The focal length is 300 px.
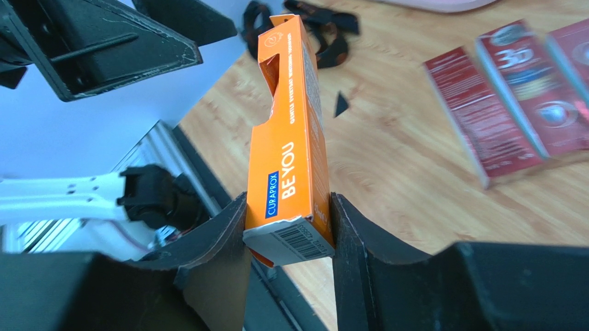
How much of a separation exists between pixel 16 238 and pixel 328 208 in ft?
3.632

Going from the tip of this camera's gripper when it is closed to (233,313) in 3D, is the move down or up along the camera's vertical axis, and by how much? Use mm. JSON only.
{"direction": "down", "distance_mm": 32}

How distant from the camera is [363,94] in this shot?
50.2cm

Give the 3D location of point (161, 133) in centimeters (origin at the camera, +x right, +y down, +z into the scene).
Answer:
(-31.6, -7.5, 72.2)

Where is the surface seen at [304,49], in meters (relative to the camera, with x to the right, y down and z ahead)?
(0.009, -0.071, 0.183)

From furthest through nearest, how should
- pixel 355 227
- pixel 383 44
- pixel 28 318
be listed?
pixel 383 44 → pixel 355 227 → pixel 28 318

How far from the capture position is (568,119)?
321 mm

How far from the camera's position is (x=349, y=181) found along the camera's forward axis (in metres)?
0.451

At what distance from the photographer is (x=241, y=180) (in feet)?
1.798

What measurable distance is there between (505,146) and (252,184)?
1.100 ft

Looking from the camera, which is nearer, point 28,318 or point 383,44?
point 28,318

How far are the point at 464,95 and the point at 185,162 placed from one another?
0.528 meters

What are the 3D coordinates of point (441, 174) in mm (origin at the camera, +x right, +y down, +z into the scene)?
(201, 14, 395)

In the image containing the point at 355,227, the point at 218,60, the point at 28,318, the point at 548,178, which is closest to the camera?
the point at 28,318

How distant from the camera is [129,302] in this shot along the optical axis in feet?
0.146

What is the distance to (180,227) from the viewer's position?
20.58 inches

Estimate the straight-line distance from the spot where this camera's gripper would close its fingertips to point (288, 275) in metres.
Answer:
0.323

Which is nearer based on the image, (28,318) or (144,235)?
(28,318)

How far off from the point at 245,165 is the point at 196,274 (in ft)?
1.648

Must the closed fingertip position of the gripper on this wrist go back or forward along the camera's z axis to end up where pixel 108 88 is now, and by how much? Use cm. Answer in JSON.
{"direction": "forward", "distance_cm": 3.2}

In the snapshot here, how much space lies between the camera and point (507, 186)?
35.5cm

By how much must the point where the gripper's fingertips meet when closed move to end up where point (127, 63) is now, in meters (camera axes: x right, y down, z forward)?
(-0.096, -0.077, 0.026)

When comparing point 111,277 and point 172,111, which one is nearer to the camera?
point 111,277

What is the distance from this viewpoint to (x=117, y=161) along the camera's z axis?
29.91 inches

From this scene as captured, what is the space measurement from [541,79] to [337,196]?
14.75 inches

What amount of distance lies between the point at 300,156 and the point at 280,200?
0.069 feet

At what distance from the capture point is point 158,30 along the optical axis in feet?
0.546
